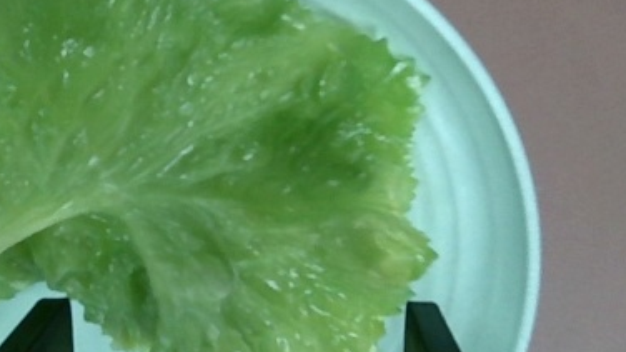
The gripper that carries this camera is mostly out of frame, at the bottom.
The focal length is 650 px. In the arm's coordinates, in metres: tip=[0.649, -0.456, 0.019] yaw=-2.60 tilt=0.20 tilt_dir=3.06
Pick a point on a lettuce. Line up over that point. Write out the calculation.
Lettuce: pixel (158, 196)
Where the gripper would land: (237, 345)
Error right in the image ≈ -0.017 m
Error up in the image ≈ 0.041 m
Image right, in the arm's axes = (cos(yaw), sin(yaw)) = (cos(-2.60), sin(-2.60)) = (-0.857, -0.516)
Image up, in the arm's axes = (-sin(yaw), cos(yaw)) = (0.516, -0.857)
Move = error right * image right + error up * image up = -0.017 * (-0.857, -0.516) + 0.041 * (0.516, -0.857) = (0.036, -0.026) m
Target = tip + move = (0.649, -0.456) + (0.036, -0.026) = (0.685, -0.482) m
Length of the move = sqrt(0.036^2 + (-0.026)^2) = 0.044 m
Lined up before the move (within 0.02 m)? 0.044 >= 0.02, so no
